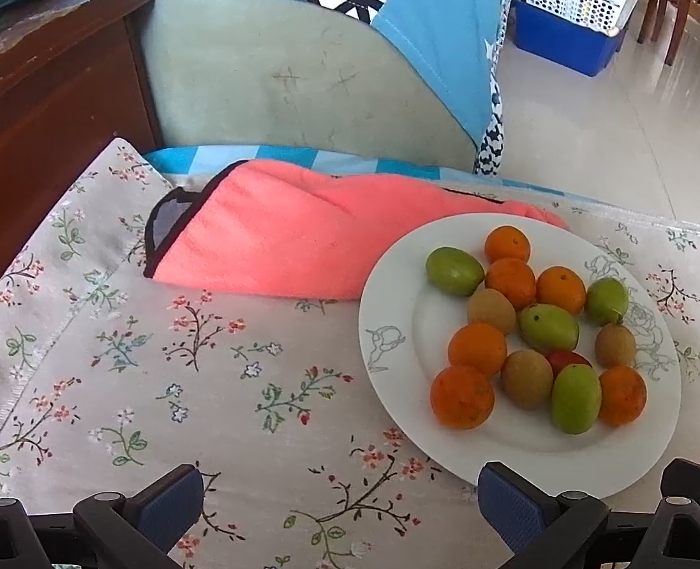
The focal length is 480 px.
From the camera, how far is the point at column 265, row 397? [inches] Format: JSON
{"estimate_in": 10}
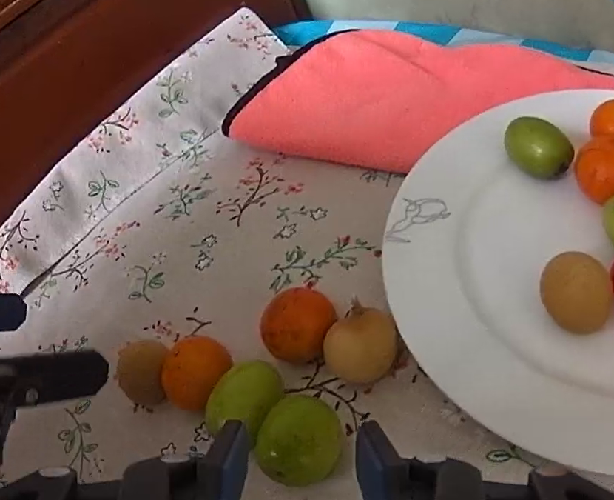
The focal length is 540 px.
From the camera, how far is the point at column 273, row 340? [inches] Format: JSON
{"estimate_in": 9}
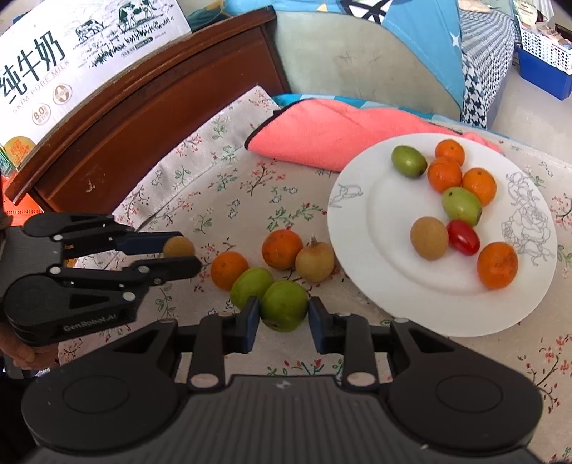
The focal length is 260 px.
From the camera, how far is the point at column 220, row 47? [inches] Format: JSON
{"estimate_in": 13}
